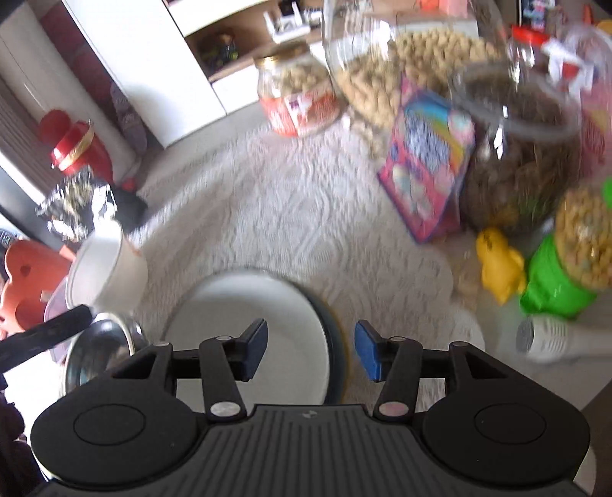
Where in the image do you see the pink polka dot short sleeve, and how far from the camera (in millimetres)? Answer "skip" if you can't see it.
skip
Where in the image do you see the pale textured cloth, and how far from the camera (in millimetres)? Answer "skip" if you can't see it.
x=275, y=198, 383 mm
